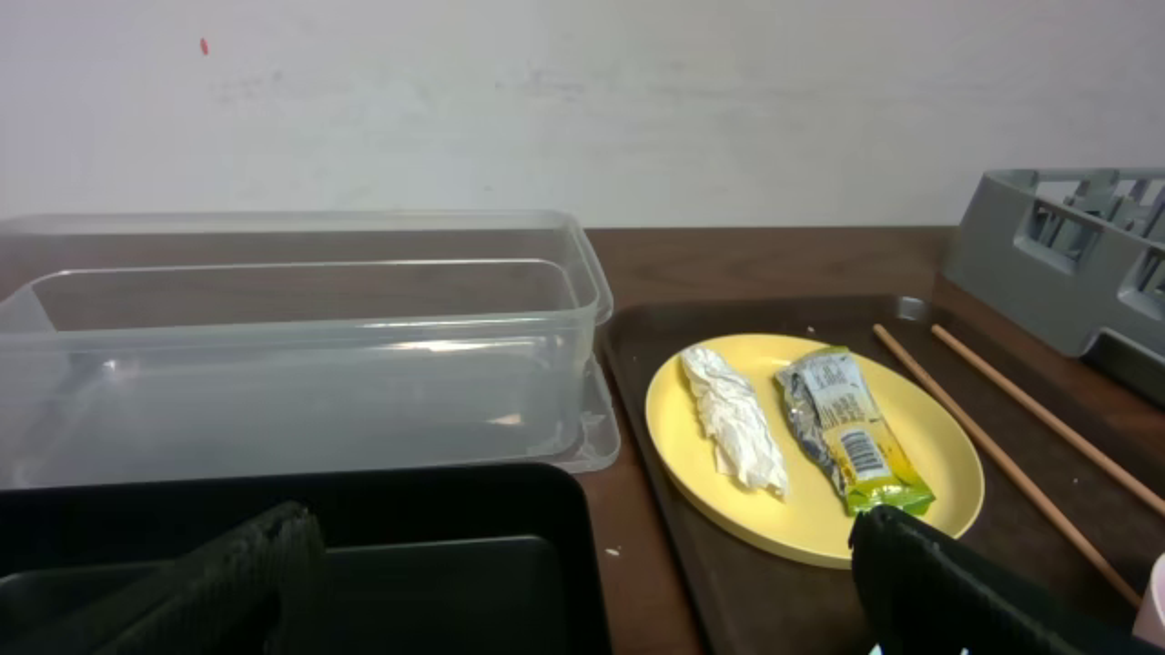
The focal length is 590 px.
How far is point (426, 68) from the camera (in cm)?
51.2
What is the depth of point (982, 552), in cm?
29.3
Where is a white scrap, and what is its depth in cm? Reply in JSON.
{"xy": [750, 461], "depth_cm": 31.5}
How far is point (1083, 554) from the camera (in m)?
0.294
